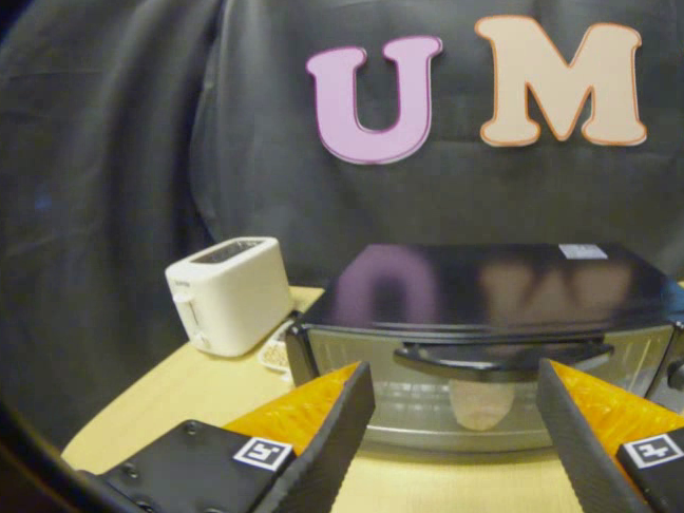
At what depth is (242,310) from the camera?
0.525 meters

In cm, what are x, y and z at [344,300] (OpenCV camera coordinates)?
(0.1, 4.0, 27.8)

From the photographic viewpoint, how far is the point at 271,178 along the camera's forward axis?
0.785 meters

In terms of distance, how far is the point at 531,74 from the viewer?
490 millimetres

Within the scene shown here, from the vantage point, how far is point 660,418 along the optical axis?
6.1 centimetres

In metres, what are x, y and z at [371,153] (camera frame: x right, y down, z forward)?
(0.050, -0.238, 0.676)

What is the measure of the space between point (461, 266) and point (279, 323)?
0.397 m

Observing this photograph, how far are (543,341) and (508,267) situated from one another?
0.133 metres

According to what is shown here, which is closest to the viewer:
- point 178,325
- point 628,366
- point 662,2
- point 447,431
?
point 628,366

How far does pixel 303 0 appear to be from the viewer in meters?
0.624

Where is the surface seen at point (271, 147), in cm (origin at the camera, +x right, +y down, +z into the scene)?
(-17.8, -27.7, 76.0)

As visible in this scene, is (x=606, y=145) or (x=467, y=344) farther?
(x=606, y=145)

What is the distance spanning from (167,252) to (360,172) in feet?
1.802

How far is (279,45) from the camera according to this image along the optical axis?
0.682m

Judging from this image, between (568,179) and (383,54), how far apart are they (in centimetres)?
48.2

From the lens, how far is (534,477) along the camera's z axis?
0.744ft

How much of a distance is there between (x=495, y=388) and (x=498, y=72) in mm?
620

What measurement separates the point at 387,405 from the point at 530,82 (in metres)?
0.643

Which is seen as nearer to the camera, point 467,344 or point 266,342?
point 467,344

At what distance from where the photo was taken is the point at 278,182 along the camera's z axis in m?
0.781

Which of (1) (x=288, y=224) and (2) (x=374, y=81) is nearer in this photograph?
(2) (x=374, y=81)

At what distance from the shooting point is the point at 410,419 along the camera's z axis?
25.3 centimetres

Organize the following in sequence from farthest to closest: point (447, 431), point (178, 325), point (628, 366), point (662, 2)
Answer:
point (178, 325), point (662, 2), point (447, 431), point (628, 366)
